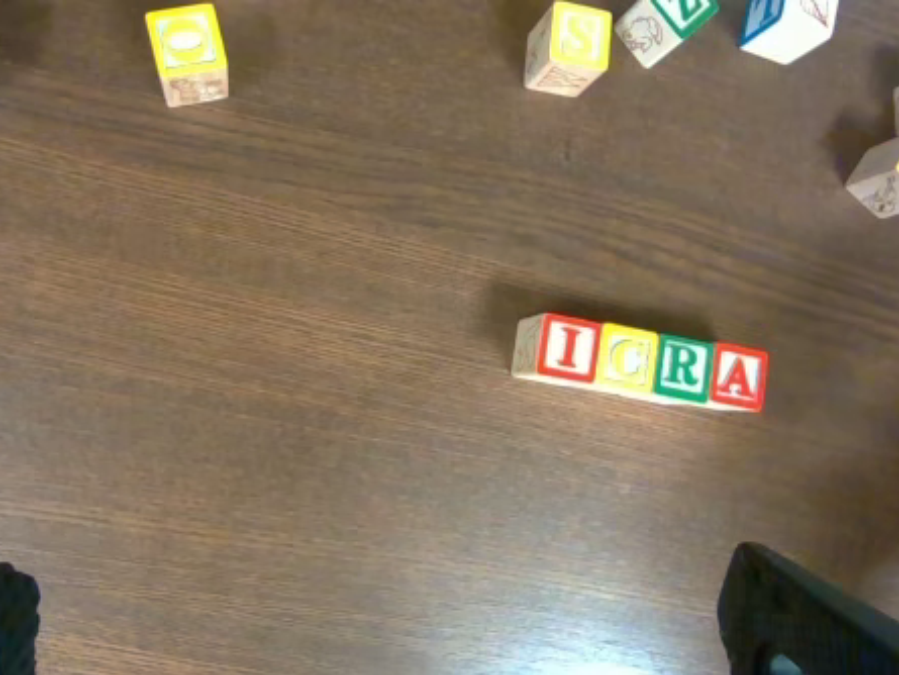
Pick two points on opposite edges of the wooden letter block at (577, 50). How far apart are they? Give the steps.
Real span ≈ 4.0 cm
Opposite edges: (527, 45), (608, 53)
Apparent span = √((608 − 527)² + (53 − 45)²) = 81 px
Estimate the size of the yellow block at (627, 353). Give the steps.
Real span ≈ 3.2 cm
Opposite edges: (621, 393), (632, 327)
Apparent span = √((632 − 621)² + (393 − 327)²) = 67 px
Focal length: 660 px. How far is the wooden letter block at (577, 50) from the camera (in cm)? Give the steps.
Depth = focal length × real span ÷ apparent span = 660 × 4.0 ÷ 81 = 32.6 cm
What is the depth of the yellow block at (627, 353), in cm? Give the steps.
Depth = focal length × real span ÷ apparent span = 660 × 3.2 ÷ 67 = 31.5 cm
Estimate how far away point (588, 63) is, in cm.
31.8
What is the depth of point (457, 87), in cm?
33.9
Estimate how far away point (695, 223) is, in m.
0.358
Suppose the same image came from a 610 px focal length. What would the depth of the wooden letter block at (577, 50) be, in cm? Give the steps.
Depth = focal length × real span ÷ apparent span = 610 × 4.0 ÷ 81 = 30.1 cm
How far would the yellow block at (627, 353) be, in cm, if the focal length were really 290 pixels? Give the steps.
Depth = focal length × real span ÷ apparent span = 290 × 3.2 ÷ 67 = 13.9 cm
